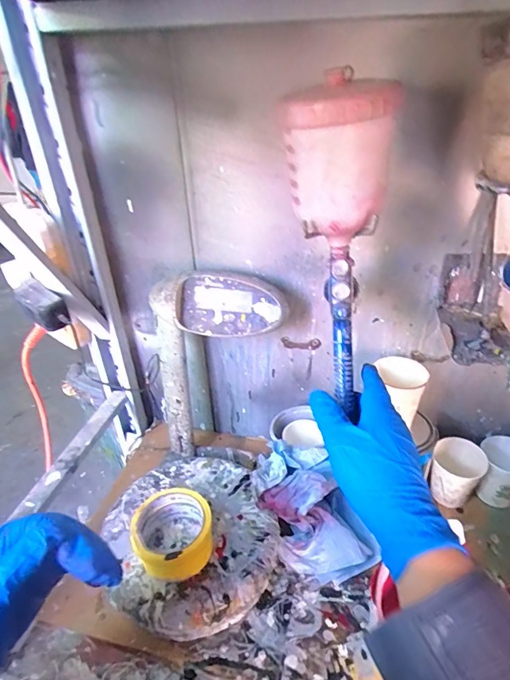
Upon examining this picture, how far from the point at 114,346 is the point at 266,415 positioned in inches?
11.23

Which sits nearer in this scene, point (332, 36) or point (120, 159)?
point (332, 36)

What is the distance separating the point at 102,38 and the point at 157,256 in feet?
0.874

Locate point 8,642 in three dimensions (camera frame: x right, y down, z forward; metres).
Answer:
(-0.178, 0.218, 0.296)

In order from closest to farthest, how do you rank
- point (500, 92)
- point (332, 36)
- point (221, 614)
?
point (500, 92)
point (332, 36)
point (221, 614)

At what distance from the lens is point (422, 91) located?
0.413m

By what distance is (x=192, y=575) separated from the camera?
1.545 feet

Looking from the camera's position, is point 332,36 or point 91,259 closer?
point 332,36

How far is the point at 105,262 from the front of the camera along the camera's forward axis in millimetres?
624

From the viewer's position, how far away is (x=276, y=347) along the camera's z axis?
2.074 feet

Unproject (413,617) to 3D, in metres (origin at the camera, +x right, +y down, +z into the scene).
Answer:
(0.092, 0.161, 0.239)

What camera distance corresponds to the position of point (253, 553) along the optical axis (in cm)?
49.1

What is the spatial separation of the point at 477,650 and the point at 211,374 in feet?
1.747

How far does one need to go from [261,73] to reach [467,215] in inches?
10.92

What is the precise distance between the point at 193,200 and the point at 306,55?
0.208 metres

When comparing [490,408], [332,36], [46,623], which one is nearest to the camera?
[332,36]

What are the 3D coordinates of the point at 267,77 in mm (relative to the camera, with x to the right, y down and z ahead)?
(14, -280, 438)

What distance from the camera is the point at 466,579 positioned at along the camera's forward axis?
24.5 cm

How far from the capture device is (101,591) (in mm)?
525

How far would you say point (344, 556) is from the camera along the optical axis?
0.530m

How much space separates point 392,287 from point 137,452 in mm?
505

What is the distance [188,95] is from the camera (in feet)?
1.532

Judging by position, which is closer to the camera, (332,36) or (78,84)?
(332,36)
